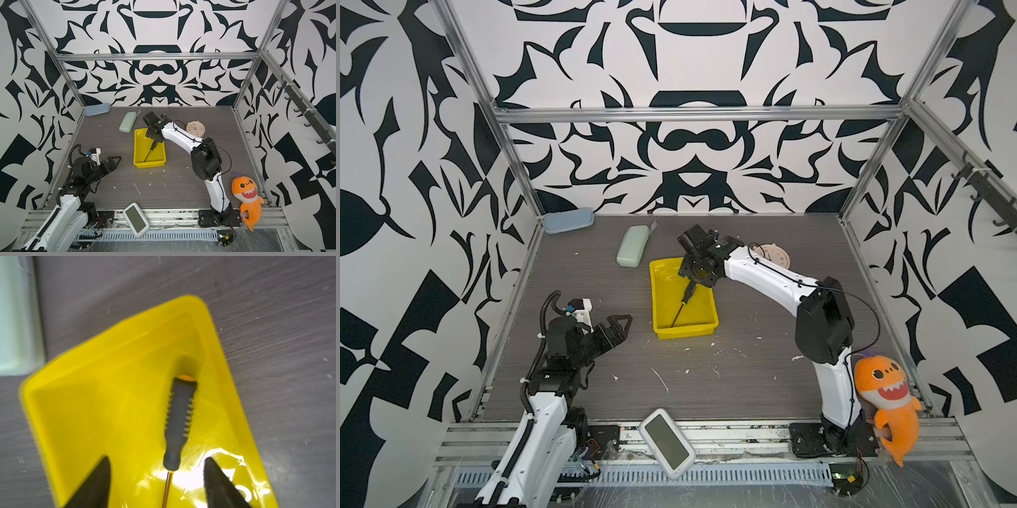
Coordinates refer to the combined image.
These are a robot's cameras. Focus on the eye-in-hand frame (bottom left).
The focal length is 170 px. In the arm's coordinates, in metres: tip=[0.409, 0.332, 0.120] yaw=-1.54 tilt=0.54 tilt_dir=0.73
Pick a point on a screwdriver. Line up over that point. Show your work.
Screwdriver: at (180, 419)
Spot straight below the gripper: (183, 422)
Error right in the image ≈ -0.003 m
Error up in the image ≈ 0.002 m
Image right, in the arm's axes = (cos(yaw), sin(yaw)) = (cos(-1.54), sin(-1.54)) = (0.031, -1.000)
Image up, in the arm's axes = (-sin(yaw), cos(yaw)) = (1.000, 0.031)
Move = error right * image right + error up * image up = -0.003 * (0.031, -1.000) + 0.002 * (1.000, 0.031) = (0.002, 0.003) m
New position = tip + move = (0.409, 0.332) + (0.002, 0.003) = (0.411, 0.335) m
Length of the move = sqrt(0.002^2 + 0.003^2) = 0.004 m
Already lined up (within 0.02 m)? 0.004 < 0.02, so yes
